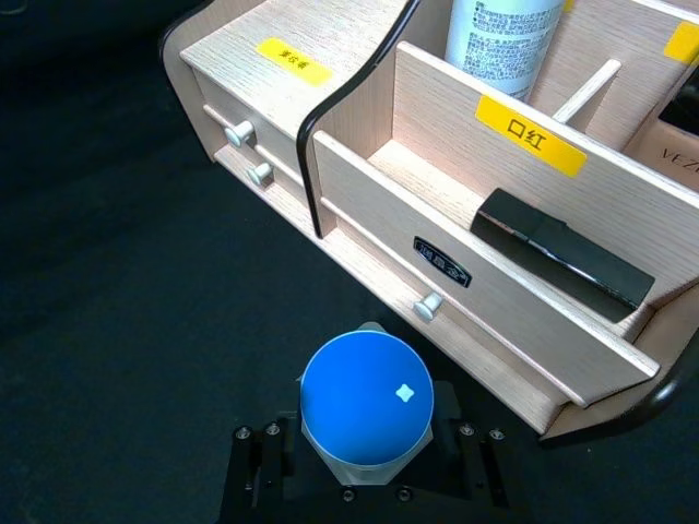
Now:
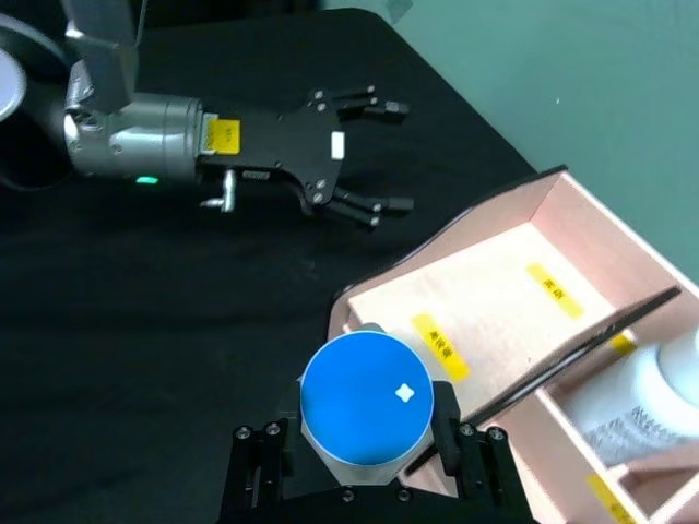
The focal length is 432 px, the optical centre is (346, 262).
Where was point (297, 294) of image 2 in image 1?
[169, 118]
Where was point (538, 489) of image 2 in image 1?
[451, 179]
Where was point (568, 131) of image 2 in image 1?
out of view
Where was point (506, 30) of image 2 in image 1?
out of view
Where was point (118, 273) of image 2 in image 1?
out of view
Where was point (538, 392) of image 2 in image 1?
[400, 45]
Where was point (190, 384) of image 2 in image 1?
[69, 233]
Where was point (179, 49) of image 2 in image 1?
out of view
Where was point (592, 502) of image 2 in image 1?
[492, 141]
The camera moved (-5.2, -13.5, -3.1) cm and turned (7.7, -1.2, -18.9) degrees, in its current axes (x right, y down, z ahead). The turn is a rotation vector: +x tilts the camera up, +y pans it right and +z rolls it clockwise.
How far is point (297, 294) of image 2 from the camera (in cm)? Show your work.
Match in image 1: (169, 118)
Lens distortion: small
Without the rotation = (169, 118) rotated by (-7.7, 1.2, 18.9) degrees = (231, 135)
Parallax in y = 135 - 294 = -159 px
Pixels from centre = 135 - 262 = -127 px
Depth = (focal length · move down - pixels from centre · move ahead) / parallax = (432 · (-13.5) - (-127) · (-3.1)) / (-159) = (-5832 - 393.7) / (-159) = -6225.7 / (-159) = 39.2 cm
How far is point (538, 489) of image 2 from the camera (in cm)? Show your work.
Match in image 1: (451, 179)
Lens distortion: small
Without the rotation = (451, 179) rotated by (-7.7, 1.2, 18.9) degrees = (471, 276)
Parallax in y = 276 - 489 = -213 px
Pixels from centre = 276 - 262 = 14 px
Depth = (focal length · move down - pixels from centre · move ahead) / parallax = (432 · (-13.5) - 14 · (-3.1)) / (-213) = (-5832 - (-43.4)) / (-213) = -5788.6 / (-213) = 27.2 cm
